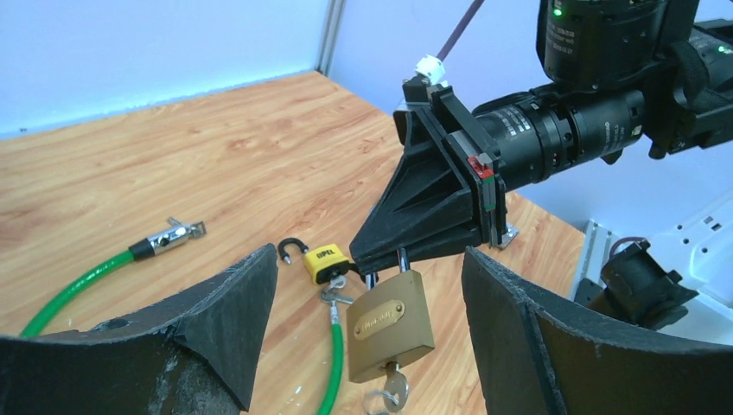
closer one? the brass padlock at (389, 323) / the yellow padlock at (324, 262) Should be the brass padlock.
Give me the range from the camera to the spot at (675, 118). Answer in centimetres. Looks like 22.9 centimetres.
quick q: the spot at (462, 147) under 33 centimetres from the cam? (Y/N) Y
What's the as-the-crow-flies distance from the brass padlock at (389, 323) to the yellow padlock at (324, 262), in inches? Just about 10.2 inches.
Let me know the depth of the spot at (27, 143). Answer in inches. It's roughly 18.8 inches from the lens.
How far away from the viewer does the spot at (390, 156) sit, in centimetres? It's about 72.1 centimetres away.
